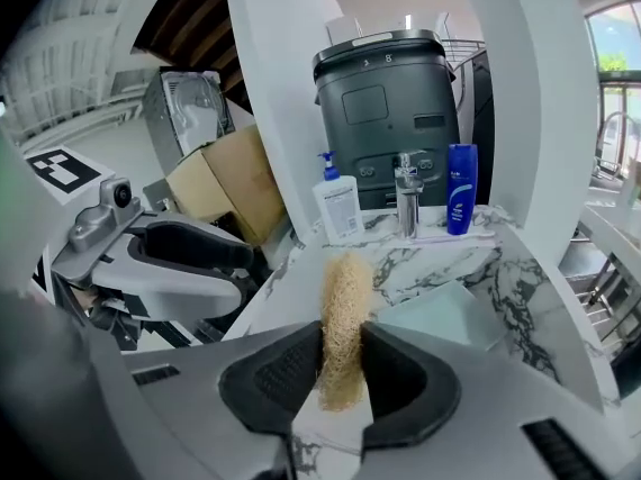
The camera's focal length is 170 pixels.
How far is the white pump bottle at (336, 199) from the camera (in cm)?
35.8
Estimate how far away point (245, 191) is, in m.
0.626
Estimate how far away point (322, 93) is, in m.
0.565
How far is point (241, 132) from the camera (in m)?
0.558
